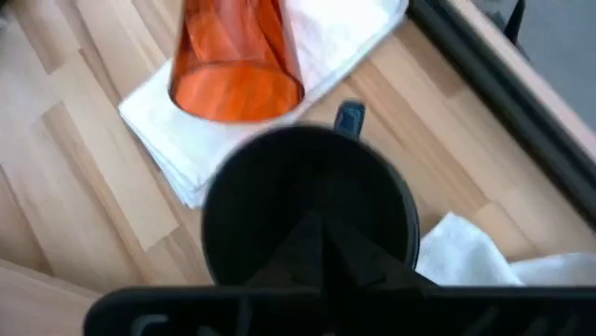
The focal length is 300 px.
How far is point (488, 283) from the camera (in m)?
0.192
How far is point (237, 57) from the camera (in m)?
0.169
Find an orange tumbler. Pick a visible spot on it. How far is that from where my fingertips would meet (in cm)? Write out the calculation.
Where the fingertips would meet: pixel (325, 222), depth ~ 10.9 cm
Orange tumbler: pixel (233, 56), depth ~ 16.9 cm
Forward = object depth - fingertip depth = 16.9 - 10.9 = 6.0 cm
Right of the fingertips ~ -4.6 cm
Down from the fingertips ~ -8.2 cm
Distance = sqrt(forward**2 + right**2 + down**2) = sqrt(6.0**2 + (-4.6)**2 + (-8.2)**2) = 11.2 cm
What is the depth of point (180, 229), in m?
0.263
